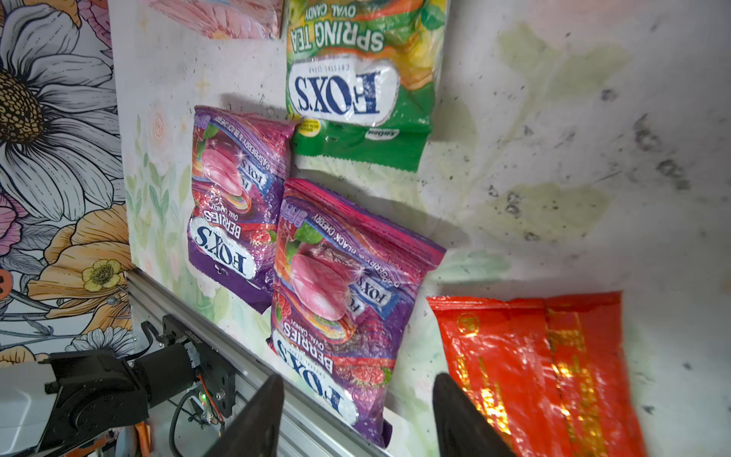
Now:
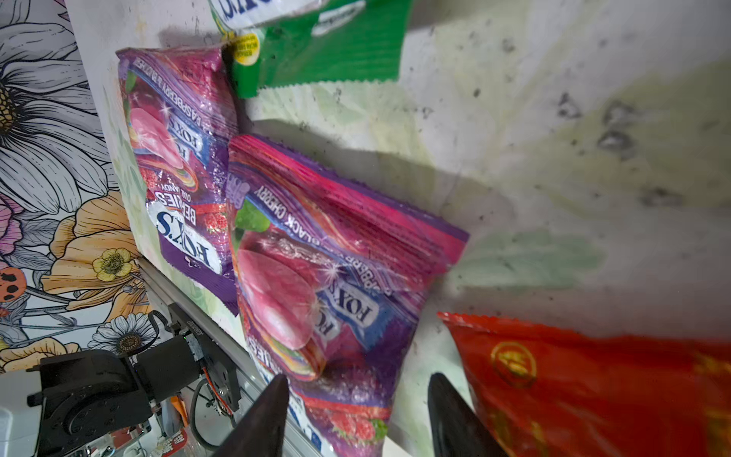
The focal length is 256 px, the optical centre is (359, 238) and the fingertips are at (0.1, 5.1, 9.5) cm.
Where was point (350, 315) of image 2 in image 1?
[372, 299]
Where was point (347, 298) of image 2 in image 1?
[370, 288]
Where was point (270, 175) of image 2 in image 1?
[321, 207]
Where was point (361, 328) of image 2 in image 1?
[379, 306]
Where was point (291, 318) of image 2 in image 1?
[332, 300]
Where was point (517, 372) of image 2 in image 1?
[470, 329]
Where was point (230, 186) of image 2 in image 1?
[289, 212]
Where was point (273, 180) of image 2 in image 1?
[323, 211]
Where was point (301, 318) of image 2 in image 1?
[338, 300]
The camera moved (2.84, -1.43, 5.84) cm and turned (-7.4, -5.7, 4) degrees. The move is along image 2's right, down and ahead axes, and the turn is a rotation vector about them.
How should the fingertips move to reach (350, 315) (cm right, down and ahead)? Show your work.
Same point in image 1: (372, 299)
Lens distortion: small
Corrected for the turn = (372, 299) rotated by (7.4, 5.7, -4) degrees = (400, 263)
Shift in y = 263 − 315 = -52 px
Pixels from centre = 263 − 238 = 25 px
Depth = (focal length × move down − pixels from centre × move ahead) / shift = (256 × (-1.43) − 25 × 5.84) / (-52) = (-366.08 − 146) / (-52) = -512.08 / (-52) = 9.8 cm
Right of the camera ≈ -0.3 cm
Down from the camera ≈ 2.7 cm
From the fingertips = (right, down, depth) − fingertips = (-0.3, 2.7, 9.8) − (0.1, 5.1, 9.5) = (-0.4, -2.4, 0.3) cm
Between the fingers? no
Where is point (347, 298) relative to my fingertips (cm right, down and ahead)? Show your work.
Same point in image 1: (370, 288)
Lens distortion: small
Corrected for the turn = (370, 288) rotated by (7.4, 5.7, -4) degrees = (398, 253)
Shift in x = 398 − 347 = 51 px
Pixels from centre = 398 − 359 = 39 px
Depth = (focal length × move right − pixels from centre × move ahead) / shift = (256 × 2.84 − 39 × 5.84) / 51 = (727.04 − 227.76) / 51 = 499.28 / 51 = 9.8 cm
Right of the camera ≈ -0.4 cm
Down from the camera ≈ 2.1 cm
From the fingertips = (right, down, depth) − fingertips = (-0.4, 2.1, 9.8) − (0.1, 5.1, 9.5) = (-0.5, -3.0, 0.3) cm
Between the fingers? no
